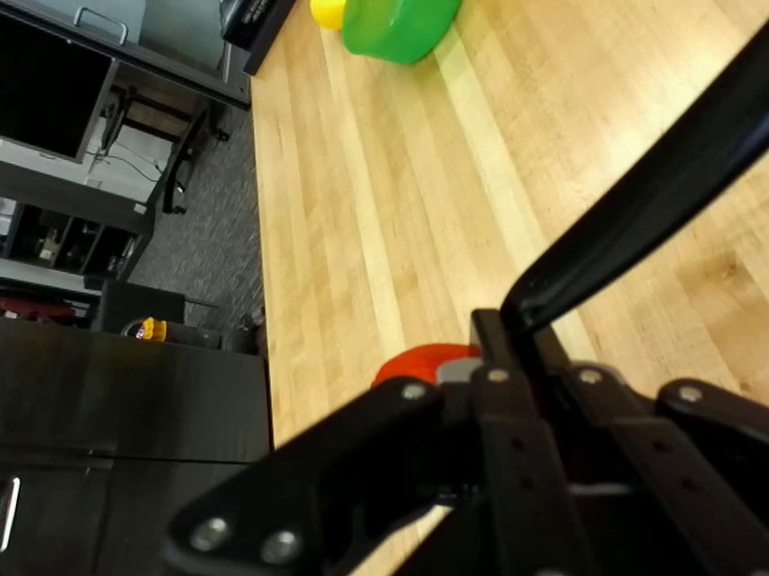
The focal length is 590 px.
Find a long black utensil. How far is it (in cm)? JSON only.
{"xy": [695, 168], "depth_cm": 9.6}
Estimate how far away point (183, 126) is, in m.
4.66
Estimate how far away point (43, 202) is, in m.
4.55
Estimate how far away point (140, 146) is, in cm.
477.5
